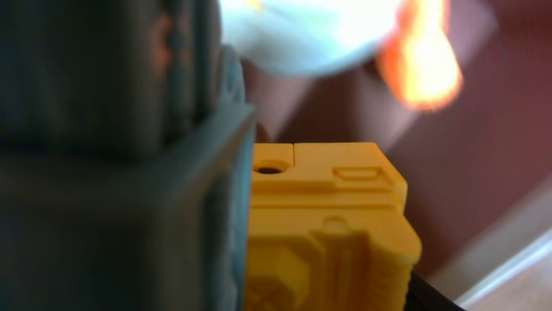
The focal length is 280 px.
Depth-wise, the point at (366, 32) or the point at (508, 14): which comes first? The point at (366, 32).
Looking at this photo, what's the depth of the point at (523, 278)? (in mm) 212 millimetres.
Please report the distance between the lens and the point at (392, 121). (in mm) 156 millimetres.
Give an estimate of the distance between the point at (523, 278) and the point at (392, 121). (in mm) 176 millimetres.
I need the actual distance from the point at (517, 47) to the point at (493, 35), not the on-screen one. (in mm) 15 millimetres.
Measure the point at (485, 92) to the point at (366, 32), straight line. (in mm) 110 millimetres.
Tell me how far into the scene the point at (517, 47) sits, measured from the camera. (in mm) 137 millimetres.
